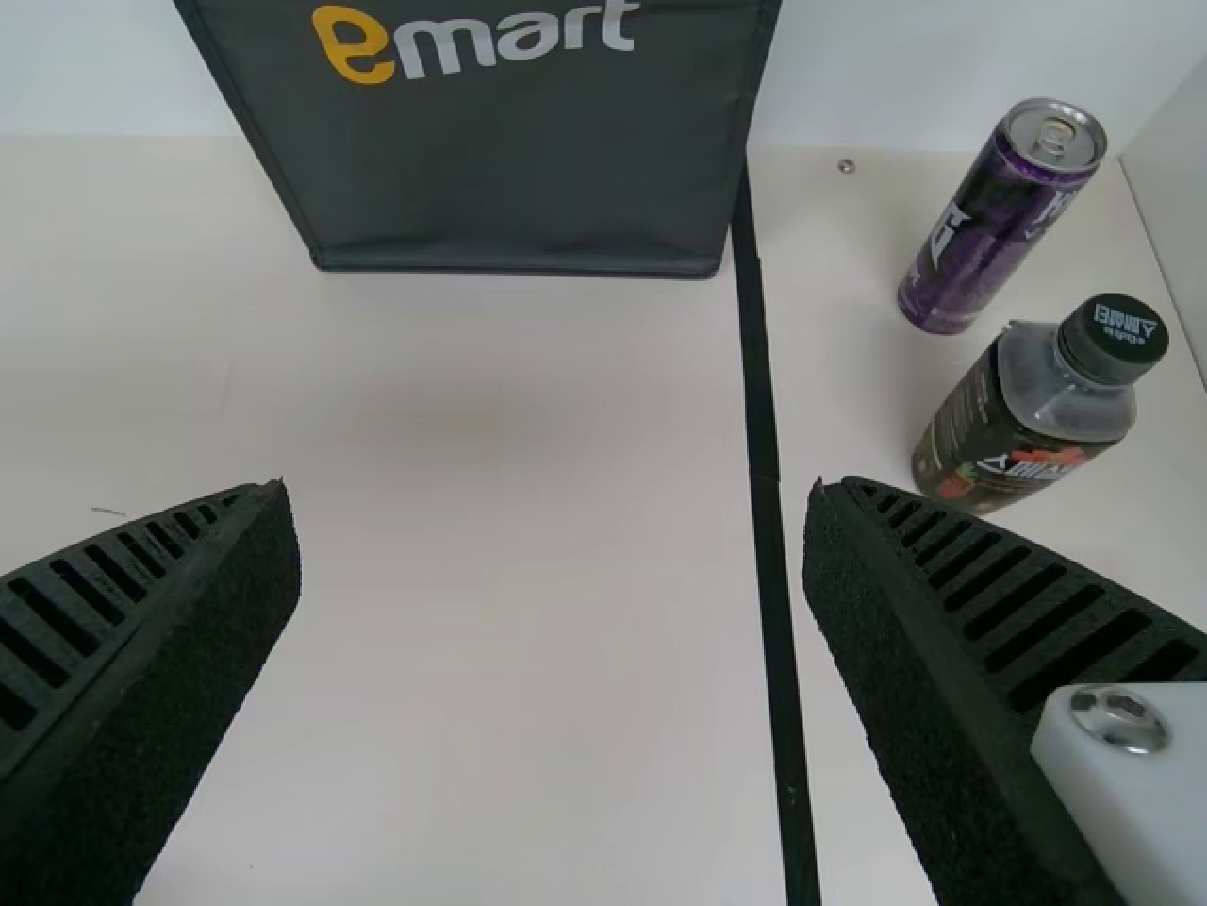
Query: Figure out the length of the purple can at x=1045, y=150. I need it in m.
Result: 0.156 m
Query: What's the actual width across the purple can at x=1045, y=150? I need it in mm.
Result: 54 mm
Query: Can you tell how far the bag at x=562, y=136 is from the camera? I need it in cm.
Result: 41.8 cm
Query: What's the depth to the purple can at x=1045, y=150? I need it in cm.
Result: 39.1 cm
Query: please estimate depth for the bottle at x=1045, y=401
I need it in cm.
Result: 35.1 cm
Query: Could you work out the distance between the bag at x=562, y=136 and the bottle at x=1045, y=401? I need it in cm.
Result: 28.8 cm
